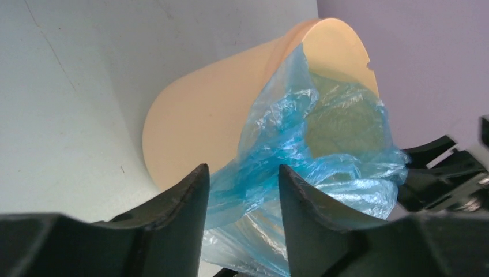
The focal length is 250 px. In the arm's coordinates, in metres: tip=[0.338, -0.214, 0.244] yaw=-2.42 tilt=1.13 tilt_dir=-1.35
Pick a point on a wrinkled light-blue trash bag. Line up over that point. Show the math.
Wrinkled light-blue trash bag: pixel (316, 130)
Where the gripper would land: (243, 168)
Error right in the image ≈ 0.173 m
Error up in the image ≈ 0.034 m
Image right, in the arm's axes = (cos(yaw), sin(yaw)) = (cos(-2.42), sin(-2.42)) = (-0.751, -0.661)
Image up, in the arm's axes = (-sin(yaw), cos(yaw)) = (0.661, -0.751)
Move = error right × image right + error up × image up = 0.173 × (-0.751, -0.661) + 0.034 × (0.661, -0.751) = (-0.107, -0.140) m
Goal = tip + move = (0.338, -0.214) + (-0.107, -0.140) = (0.231, -0.354) m
Distance to move = √((-0.107)² + (-0.140)²) = 0.176 m
Already lined up (within 0.02 m)? 0.176 ≥ 0.02, so no
